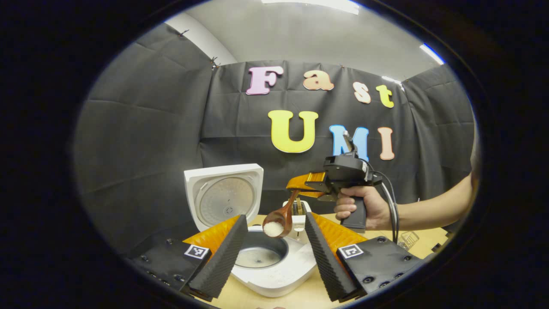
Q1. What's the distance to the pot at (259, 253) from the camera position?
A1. approximately 39.8cm

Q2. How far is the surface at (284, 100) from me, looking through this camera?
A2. approximately 90.4cm

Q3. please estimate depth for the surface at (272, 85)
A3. approximately 90.9cm

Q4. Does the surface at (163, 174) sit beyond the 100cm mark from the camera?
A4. no

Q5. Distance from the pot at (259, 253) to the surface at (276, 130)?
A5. approximately 80.1cm

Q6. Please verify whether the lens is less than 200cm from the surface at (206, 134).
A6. yes

